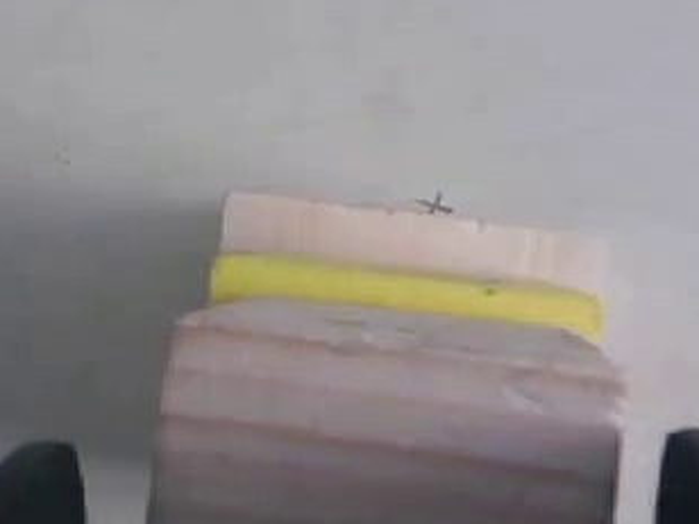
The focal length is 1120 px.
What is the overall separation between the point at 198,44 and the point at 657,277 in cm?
14.2

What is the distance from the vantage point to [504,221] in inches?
12.00

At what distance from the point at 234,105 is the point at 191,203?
3.0 cm

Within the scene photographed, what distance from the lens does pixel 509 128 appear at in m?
0.304

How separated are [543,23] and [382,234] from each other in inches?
4.19

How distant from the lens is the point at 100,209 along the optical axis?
315 mm

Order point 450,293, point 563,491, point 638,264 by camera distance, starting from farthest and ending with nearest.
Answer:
point 638,264 > point 450,293 > point 563,491

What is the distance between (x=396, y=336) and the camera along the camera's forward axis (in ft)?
0.430

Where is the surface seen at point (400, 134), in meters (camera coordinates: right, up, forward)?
(0.014, 0.035, 0.307)

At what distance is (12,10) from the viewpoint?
0.317 meters

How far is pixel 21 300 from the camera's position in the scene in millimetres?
318

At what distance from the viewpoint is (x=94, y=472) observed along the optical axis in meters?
0.108

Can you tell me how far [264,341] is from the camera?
0.124 metres

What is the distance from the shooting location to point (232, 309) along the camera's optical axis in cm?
13.9

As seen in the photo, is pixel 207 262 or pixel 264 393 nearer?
pixel 264 393

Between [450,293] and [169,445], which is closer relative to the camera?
[169,445]

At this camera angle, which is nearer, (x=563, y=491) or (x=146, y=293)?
(x=563, y=491)

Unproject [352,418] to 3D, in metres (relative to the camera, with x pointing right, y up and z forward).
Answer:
(0.000, -0.017, 0.122)

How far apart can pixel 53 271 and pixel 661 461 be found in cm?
23.8

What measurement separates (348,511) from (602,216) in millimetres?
197

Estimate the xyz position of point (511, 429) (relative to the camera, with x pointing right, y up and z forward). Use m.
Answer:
(0.017, -0.018, 0.120)

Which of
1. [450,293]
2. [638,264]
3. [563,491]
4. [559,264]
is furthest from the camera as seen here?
[638,264]
